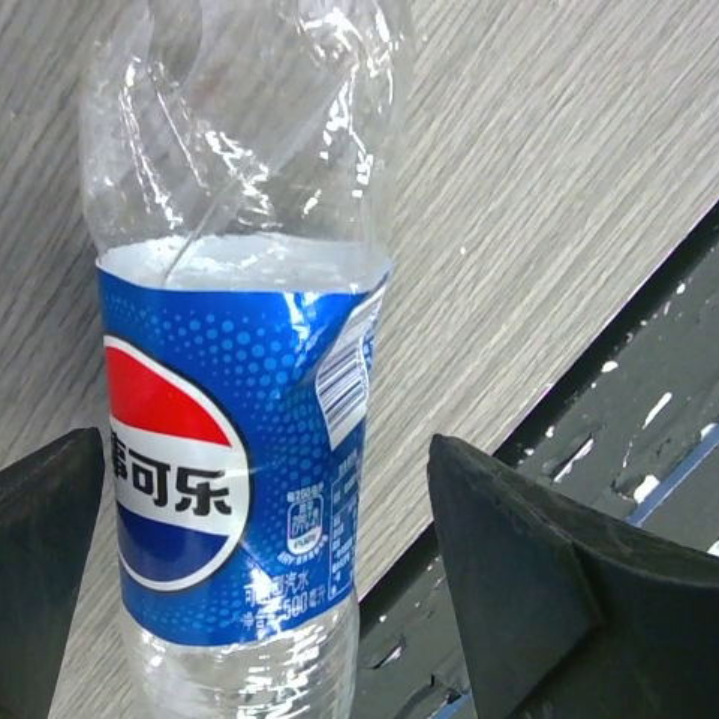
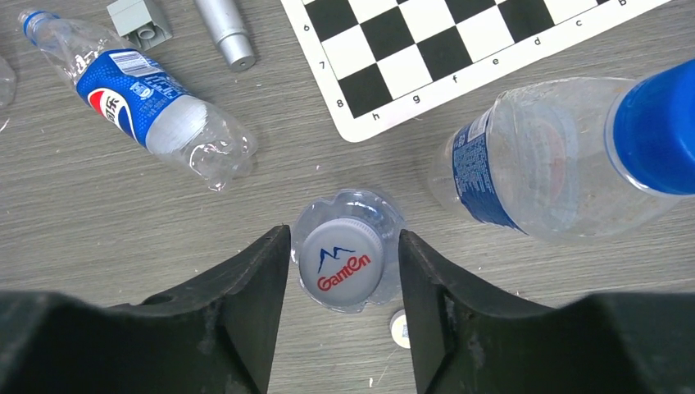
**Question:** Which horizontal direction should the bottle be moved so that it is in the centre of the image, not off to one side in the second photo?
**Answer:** right

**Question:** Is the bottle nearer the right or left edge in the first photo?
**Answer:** left

